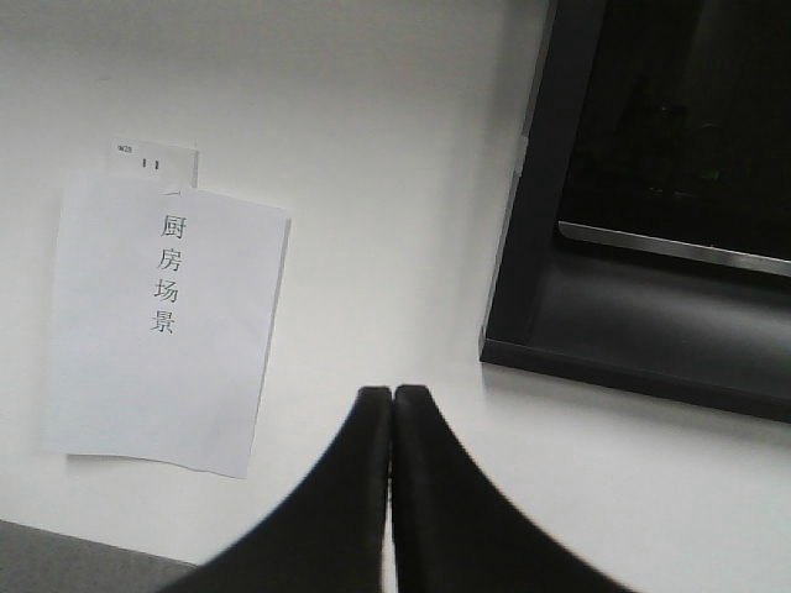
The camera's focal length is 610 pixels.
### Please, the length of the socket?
84 mm

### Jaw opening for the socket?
34 mm

